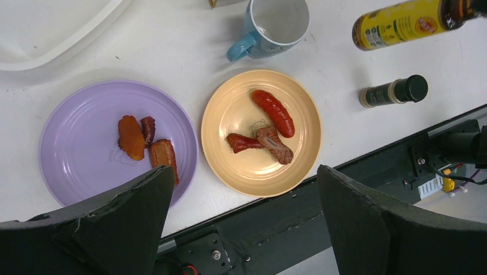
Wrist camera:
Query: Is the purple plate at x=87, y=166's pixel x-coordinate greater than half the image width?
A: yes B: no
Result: B
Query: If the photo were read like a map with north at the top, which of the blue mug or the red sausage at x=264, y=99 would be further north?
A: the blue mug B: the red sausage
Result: A
